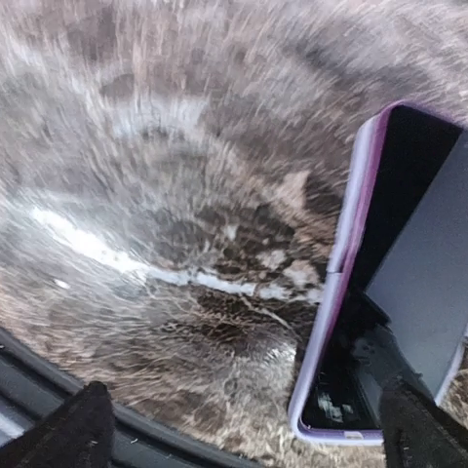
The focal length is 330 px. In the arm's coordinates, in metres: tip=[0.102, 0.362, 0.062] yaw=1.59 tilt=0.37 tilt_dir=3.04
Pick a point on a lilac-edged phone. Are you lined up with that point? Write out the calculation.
Lilac-edged phone: at (411, 264)
Spot straight below the gripper: (242, 347)
Error right in the image ≈ 0.075 m
Error up in the image ≈ 0.036 m
Image right, in the arm's axes = (cos(yaw), sin(yaw)) = (cos(1.59), sin(1.59)) = (-0.019, 1.000)
Image up, in the arm's axes = (-sin(yaw), cos(yaw)) = (-1.000, -0.019)
Move = error right × image right + error up × image up = 0.075 × (-0.019, 1.000) + 0.036 × (-1.000, -0.019) = (-0.037, 0.074) m
New position = tip + move = (0.102, 0.362) + (-0.037, 0.074) = (0.065, 0.436) m
Distance to move = √((-0.037)² + 0.074²) = 0.083 m
Lined up (within 0.02 m)? 0.083 ≥ 0.02, so no
